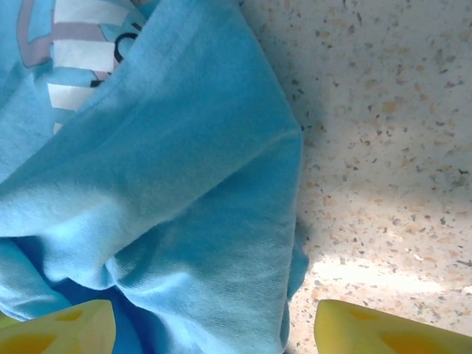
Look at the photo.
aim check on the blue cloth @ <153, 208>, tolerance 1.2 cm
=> nope
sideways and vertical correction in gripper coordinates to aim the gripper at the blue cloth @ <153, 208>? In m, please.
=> left by 0.019 m; up by 0.022 m
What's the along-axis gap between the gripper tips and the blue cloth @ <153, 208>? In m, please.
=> 0.024 m
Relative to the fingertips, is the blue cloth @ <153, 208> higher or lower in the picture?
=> higher
